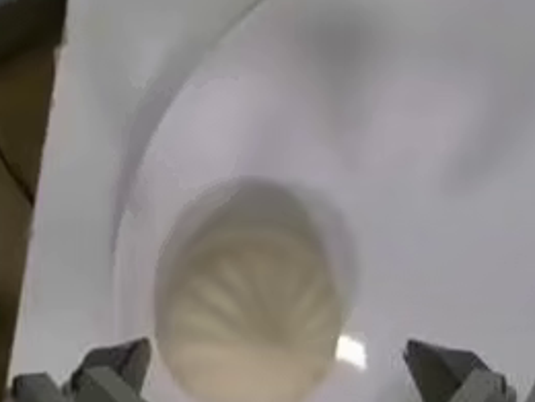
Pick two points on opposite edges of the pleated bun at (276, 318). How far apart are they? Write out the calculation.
Real size ≈ 7.7 cm
Edges: (160, 307), (342, 325)
Apparent size = √((342 - 160)² + (325 - 307)²) = 183 px
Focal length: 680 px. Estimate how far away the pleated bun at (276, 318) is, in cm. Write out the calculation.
Depth = focal length · real size / apparent size = 680 · 7.7 / 183 = 28.6 cm
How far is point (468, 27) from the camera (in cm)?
29.4
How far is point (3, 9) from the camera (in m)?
0.872
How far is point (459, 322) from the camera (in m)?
0.312
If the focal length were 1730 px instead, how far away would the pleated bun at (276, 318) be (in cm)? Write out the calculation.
Depth = focal length · real size / apparent size = 1730 · 7.7 / 183 = 72.8 cm
